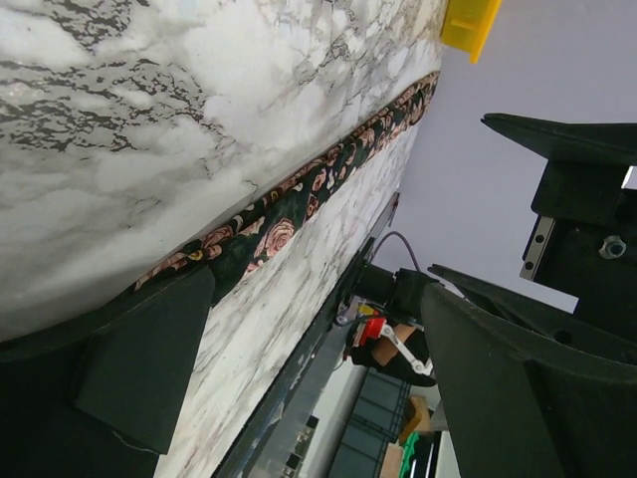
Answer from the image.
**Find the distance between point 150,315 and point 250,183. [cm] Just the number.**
8.5

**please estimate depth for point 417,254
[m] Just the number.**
0.967

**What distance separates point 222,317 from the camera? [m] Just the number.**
0.200

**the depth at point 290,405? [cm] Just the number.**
56.9

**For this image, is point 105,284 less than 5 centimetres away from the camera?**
No.

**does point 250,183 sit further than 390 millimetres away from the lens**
No.

